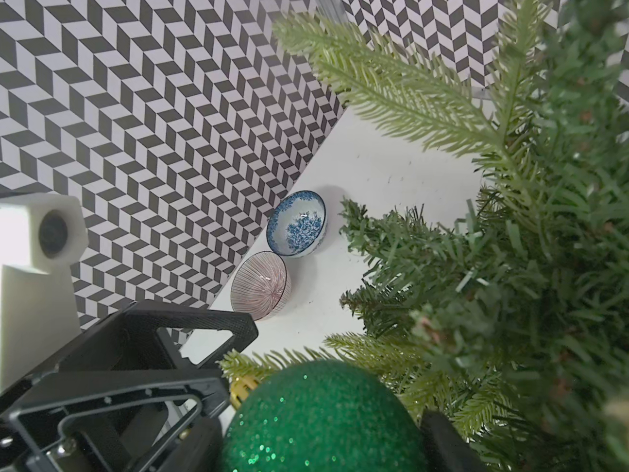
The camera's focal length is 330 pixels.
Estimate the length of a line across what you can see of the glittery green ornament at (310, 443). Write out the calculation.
True span ≈ 4.6 cm
Edge pixels: (223, 443), (423, 443)
Span in pixels = 423 - 223 = 200 px
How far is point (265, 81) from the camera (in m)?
0.643
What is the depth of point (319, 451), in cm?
6.7
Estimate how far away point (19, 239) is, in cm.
14.3
